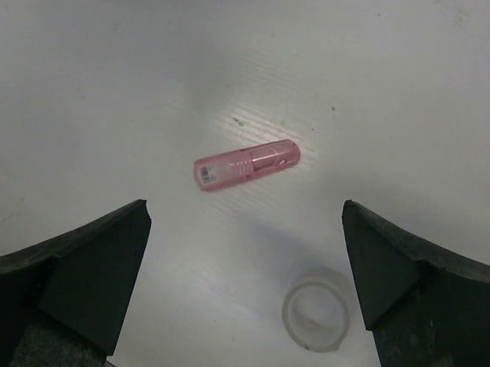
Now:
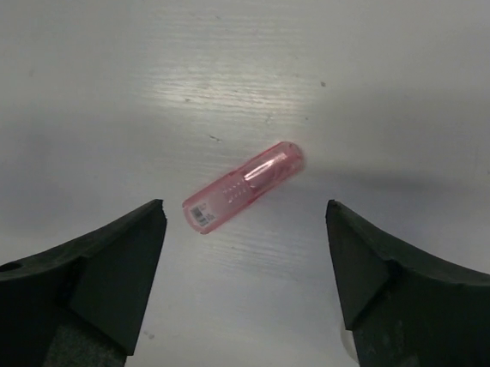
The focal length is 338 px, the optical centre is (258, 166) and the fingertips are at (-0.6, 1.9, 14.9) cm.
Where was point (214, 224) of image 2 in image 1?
[214, 185]
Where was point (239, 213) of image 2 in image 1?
[237, 184]
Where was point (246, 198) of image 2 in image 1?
[247, 173]
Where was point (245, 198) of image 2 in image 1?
[246, 172]
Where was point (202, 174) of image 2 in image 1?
[218, 143]
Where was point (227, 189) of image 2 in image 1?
[234, 163]
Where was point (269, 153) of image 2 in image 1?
[276, 144]
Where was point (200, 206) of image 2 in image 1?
[208, 167]
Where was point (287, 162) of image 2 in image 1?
[287, 156]
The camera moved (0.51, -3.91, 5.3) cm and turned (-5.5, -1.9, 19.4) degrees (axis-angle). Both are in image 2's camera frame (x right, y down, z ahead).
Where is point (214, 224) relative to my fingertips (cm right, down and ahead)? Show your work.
Match in image 1: (214, 185)
Lens distortion: small
Without the rotation = (214, 185) rotated by (5.5, 1.9, -19.4) degrees = (229, 165)
Disparity in y = 165 − 224 = -59 px
Pixels from centre = 165 − 166 = -1 px
Depth = (focal length × move down − pixels from centre × move ahead) / disparity = (338 × (-3.91) − (-1) × 5.3) / (-59) = (-1321.58 − (-5.3)) / (-59) = -1316.28 / (-59) = 22.3 cm
Right of the camera = (x − centre x) × depth / focal length = (214 − 258) × 22.3 / 338 = -2.9 cm
Down from the camera = (y − centre y) × depth / focal length = (224 − 166) × 22.3 / 338 = 3.8 cm
Offset = (right, down, depth) − fingertips = (-2.9, 3.8, 22.3) − (-0.6, 1.9, 14.9) = (-2.3, 1.9, 7.4) cm
Is that point where the fingertips would close? no
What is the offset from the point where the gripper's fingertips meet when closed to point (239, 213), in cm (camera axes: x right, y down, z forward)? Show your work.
Match in image 1: (237, 184)
Lens distortion: small
Without the rotation = (237, 184) rotated by (5.5, 1.9, -19.4) degrees = (250, 156)
Disparity in y = 156 − 213 = -57 px
Pixels from centre = 156 − 166 = -10 px
Depth = (focal length × move down − pixels from centre × move ahead) / disparity = (338 × (-3.91) − (-10) × 5.3) / (-57) = (-1321.58 − (-53)) / (-57) = -1268.58 / (-57) = 22.3 cm
Right of the camera = (x − centre x) × depth / focal length = (239 − 258) × 22.3 / 338 = -1.3 cm
Down from the camera = (y − centre y) × depth / focal length = (213 − 166) × 22.3 / 338 = 3.1 cm
Offset = (right, down, depth) − fingertips = (-1.3, 3.1, 22.3) − (-0.6, 1.9, 14.9) = (-0.7, 1.2, 7.4) cm
Is that point where the fingertips would close? no
